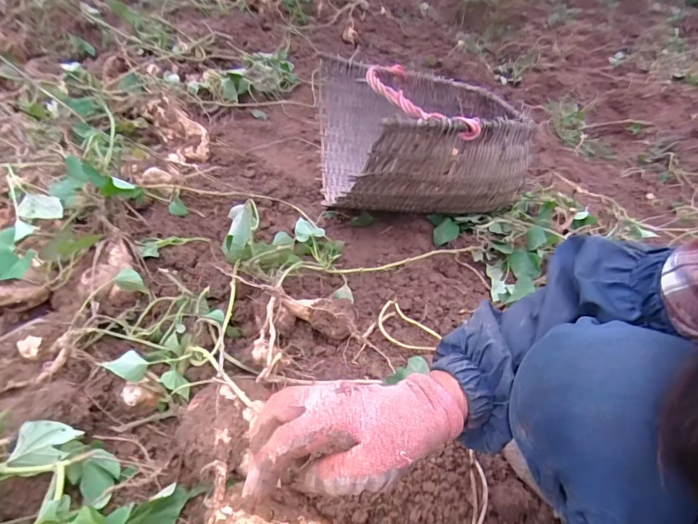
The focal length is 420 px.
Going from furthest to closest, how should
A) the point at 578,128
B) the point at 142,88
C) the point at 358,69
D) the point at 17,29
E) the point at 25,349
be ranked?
the point at 578,128
the point at 17,29
the point at 142,88
the point at 358,69
the point at 25,349

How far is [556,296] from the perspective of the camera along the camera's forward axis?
32.3 centimetres

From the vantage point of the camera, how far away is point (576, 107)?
6.748 ft

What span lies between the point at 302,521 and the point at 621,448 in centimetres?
21.5

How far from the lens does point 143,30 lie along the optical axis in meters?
1.328

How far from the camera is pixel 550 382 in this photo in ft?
0.784

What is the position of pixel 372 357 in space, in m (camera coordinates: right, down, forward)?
(0.039, 0.149, 0.648)

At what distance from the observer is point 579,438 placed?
0.213 metres

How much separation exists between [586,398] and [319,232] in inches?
24.82

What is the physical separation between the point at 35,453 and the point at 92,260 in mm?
299

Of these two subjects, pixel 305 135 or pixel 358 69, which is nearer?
pixel 358 69

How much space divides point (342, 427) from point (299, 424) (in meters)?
0.028

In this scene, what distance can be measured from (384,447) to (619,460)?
5.46 inches

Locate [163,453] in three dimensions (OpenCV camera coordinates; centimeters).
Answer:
(-22.4, 23.5, 53.9)

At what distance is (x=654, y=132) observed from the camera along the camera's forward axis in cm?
181.3

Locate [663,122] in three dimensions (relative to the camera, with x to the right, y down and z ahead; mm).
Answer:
(1518, -672, 1857)

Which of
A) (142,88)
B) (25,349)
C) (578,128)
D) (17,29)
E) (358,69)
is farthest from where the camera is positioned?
(578,128)

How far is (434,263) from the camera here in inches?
31.37

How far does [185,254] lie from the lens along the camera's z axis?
2.424 feet

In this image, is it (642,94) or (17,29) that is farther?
(642,94)

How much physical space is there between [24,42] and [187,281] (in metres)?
1.059

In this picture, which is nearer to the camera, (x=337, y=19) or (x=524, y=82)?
(x=337, y=19)

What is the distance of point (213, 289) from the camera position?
69.8 cm
